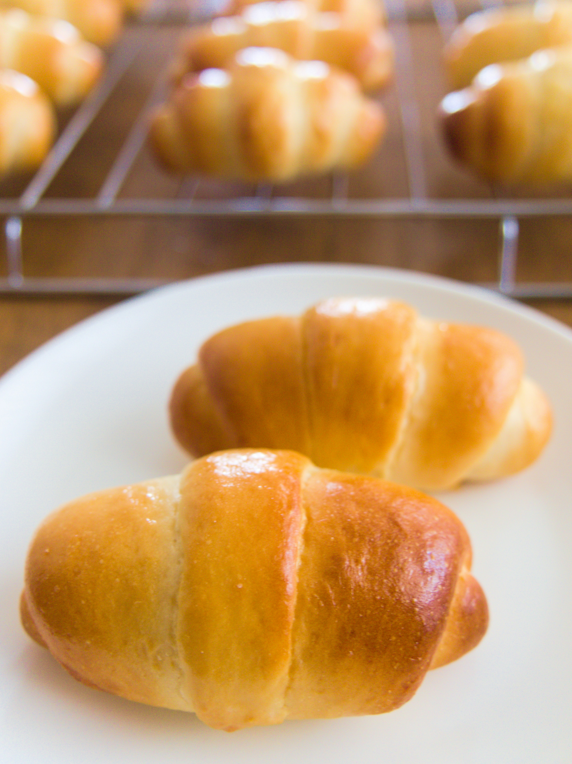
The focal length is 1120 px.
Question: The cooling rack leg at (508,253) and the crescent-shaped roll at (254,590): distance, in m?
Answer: 0.198 m.

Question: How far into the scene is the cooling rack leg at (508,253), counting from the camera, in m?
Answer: 0.400 m.

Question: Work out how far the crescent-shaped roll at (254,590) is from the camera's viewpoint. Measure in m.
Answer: 0.246 m.

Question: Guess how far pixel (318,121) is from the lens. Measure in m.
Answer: 0.412 m.

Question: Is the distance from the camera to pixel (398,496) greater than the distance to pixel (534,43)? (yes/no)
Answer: No.

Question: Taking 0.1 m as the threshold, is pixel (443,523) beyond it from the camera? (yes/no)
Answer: Yes.

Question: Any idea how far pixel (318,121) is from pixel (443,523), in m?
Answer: 0.200 m.

